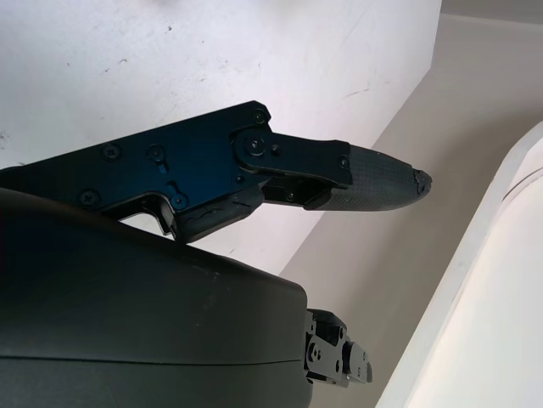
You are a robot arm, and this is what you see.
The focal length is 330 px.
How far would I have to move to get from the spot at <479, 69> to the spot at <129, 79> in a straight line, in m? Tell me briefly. It comes to 0.938 m.
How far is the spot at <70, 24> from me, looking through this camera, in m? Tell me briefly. Somewhere near 0.221 m.
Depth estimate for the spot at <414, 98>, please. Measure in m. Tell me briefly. Close to 0.877 m.
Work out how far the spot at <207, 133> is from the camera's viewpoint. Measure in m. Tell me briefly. 0.084 m, roughly.
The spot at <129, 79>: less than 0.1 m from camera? No.
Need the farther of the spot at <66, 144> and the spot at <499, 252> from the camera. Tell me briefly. The spot at <499, 252> sits farther back.
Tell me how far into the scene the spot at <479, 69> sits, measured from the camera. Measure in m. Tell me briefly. The camera is 0.883 m from the spot at <479, 69>.
